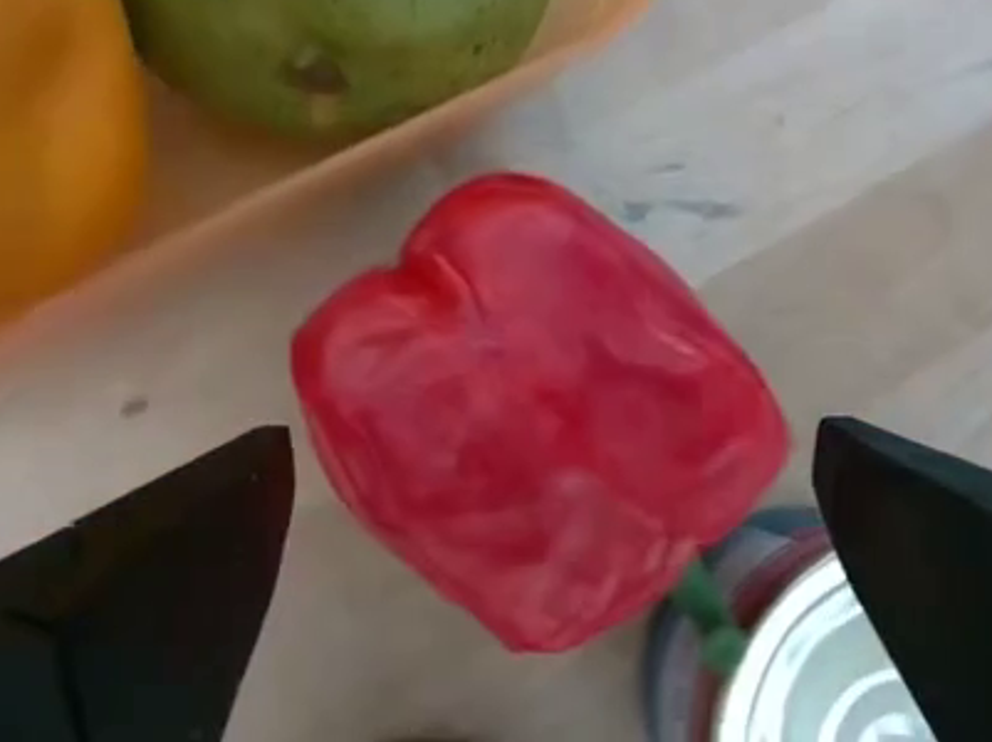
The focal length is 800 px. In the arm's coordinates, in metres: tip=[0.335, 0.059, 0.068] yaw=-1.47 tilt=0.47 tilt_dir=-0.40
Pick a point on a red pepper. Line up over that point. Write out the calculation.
Red pepper: pixel (530, 404)
Going straight down, the gripper lands at: (533, 441)
Offset right in the picture ≈ 0.000 m
Offset up in the picture ≈ 0.005 m
Picture right, in the arm's axes = (cos(yaw), sin(yaw)) = (cos(-1.47), sin(-1.47)) = (0.101, -0.995)
Picture up, in the arm's axes = (-sin(yaw), cos(yaw)) = (0.995, 0.101)
Move = offset right * picture right + offset up * picture up = 0.000 * (0.101, -0.995) + 0.005 * (0.995, 0.101) = (0.005, 0.001) m
Goal = tip + move = (0.335, 0.059) + (0.005, 0.001) = (0.340, 0.060) m
Distance to move = sqrt(0.005^2 + 0.001^2) = 0.005 m
Lined up before moving (within 0.02 m)? 0.005 < 0.02, so yes
